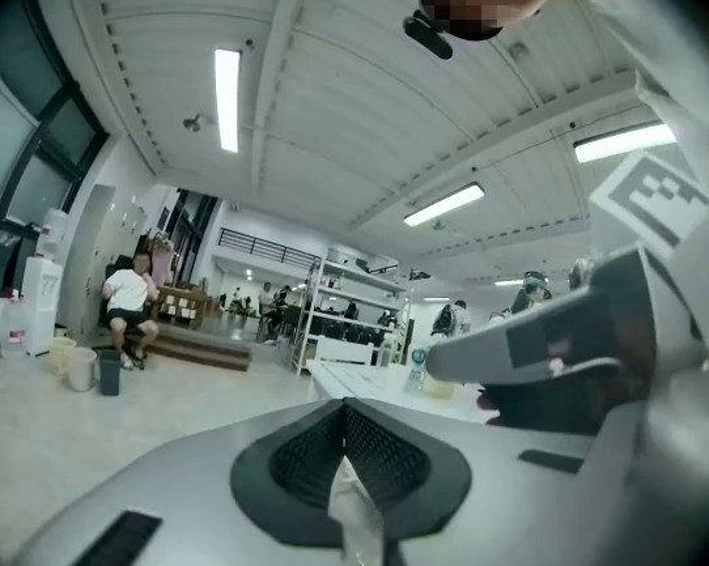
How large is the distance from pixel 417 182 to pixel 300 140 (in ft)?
4.940

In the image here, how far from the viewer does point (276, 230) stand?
5100 mm

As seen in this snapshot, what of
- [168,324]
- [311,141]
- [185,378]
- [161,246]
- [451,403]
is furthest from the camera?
[161,246]

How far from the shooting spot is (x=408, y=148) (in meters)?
1.949

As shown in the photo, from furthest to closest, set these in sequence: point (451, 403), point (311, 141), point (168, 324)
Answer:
1. point (168, 324)
2. point (311, 141)
3. point (451, 403)

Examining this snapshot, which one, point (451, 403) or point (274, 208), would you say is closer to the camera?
point (451, 403)

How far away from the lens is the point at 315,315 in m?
3.026

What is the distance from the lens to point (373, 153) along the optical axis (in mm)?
2126

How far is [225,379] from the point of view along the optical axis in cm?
183.7

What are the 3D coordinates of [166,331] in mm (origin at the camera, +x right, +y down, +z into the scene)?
(-2793, 674, 2153)

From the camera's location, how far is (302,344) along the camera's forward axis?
280.2cm

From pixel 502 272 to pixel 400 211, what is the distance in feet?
10.782

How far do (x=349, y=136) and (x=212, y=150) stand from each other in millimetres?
1997

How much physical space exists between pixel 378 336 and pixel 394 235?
2.104 meters

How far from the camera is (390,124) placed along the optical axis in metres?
1.701

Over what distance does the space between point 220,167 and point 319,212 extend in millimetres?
1910

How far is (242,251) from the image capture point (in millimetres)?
4697

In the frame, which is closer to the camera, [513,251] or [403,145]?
[403,145]

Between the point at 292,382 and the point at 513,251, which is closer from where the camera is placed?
the point at 292,382

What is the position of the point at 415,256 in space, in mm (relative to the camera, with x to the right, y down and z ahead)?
(1434, -626, 4586)

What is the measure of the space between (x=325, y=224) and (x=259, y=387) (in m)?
3.006

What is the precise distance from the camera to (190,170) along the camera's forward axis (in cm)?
254.1

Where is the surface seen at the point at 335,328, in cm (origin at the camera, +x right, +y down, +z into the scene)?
(-31.7, 77.5, 325.2)
